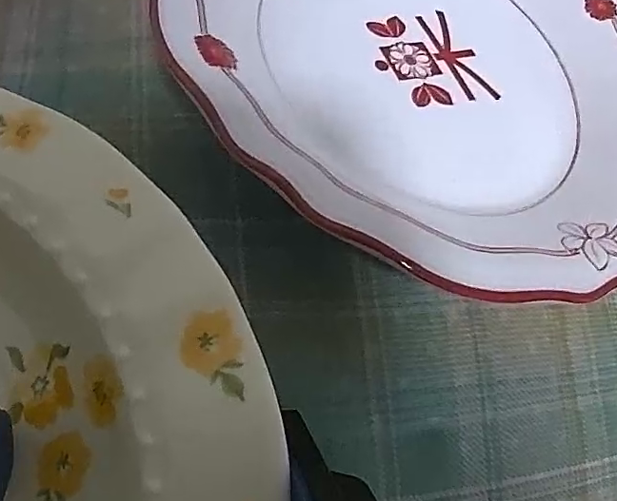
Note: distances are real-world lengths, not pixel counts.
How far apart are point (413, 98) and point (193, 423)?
120 mm

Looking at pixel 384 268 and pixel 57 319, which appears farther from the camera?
pixel 384 268

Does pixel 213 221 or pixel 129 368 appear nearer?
pixel 129 368

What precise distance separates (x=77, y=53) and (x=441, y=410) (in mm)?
145

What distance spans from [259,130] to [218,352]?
0.166ft

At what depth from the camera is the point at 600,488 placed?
0.145 m

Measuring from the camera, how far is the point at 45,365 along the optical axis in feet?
0.357

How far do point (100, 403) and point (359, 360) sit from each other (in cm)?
6.6

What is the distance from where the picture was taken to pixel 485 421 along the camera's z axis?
145 millimetres

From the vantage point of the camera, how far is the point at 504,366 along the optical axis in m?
0.152

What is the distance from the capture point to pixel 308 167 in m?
0.126

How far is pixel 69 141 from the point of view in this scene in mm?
113

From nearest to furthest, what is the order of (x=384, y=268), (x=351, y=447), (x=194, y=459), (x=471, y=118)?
(x=194, y=459) < (x=351, y=447) < (x=384, y=268) < (x=471, y=118)

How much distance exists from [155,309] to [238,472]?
0.033 metres

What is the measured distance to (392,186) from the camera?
0.154 meters

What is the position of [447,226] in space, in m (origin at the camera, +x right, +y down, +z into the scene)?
(0.033, -0.006, 0.137)

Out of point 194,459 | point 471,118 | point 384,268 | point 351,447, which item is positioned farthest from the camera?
point 471,118

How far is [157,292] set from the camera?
10.5cm

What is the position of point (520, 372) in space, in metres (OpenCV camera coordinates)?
(0.060, 0.032, 0.152)

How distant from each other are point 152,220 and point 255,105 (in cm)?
4.0

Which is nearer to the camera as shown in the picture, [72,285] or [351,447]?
[72,285]

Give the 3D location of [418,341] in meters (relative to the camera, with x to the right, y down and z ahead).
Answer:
(0.029, 0.023, 0.149)

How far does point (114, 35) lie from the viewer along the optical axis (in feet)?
0.551
